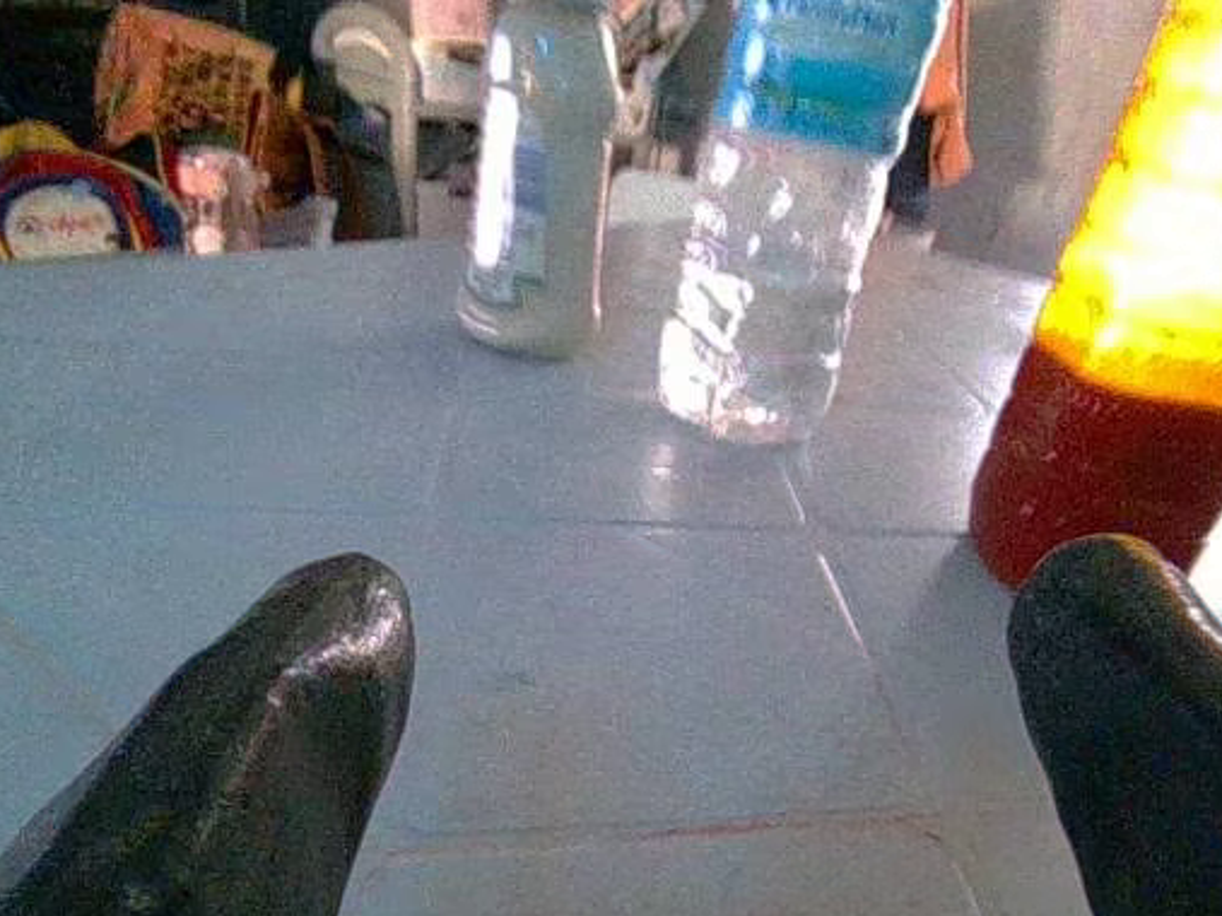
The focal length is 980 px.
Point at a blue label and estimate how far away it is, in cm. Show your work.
Position in the image: (832, 78)
Edge pixels: (730, 43), (924, 80)
Span in pixels = √((924 − 730)² + (80 − 43)²) = 197 px
Actual span ≈ 5.6 cm
Distance from the camera = focal length × actual span ÷ span in pixels = 980 × 5.6 ÷ 197 = 27.9 cm
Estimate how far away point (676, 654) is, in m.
0.22
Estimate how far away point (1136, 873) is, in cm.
7.8
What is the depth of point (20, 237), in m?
1.29
